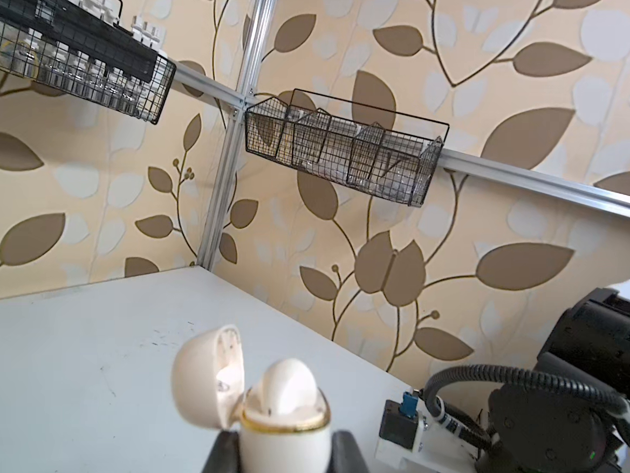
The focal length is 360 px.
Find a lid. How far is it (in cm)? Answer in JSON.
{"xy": [209, 360], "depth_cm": 9.1}
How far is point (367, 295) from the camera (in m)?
0.807
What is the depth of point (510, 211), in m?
0.663
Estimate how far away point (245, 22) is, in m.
0.858
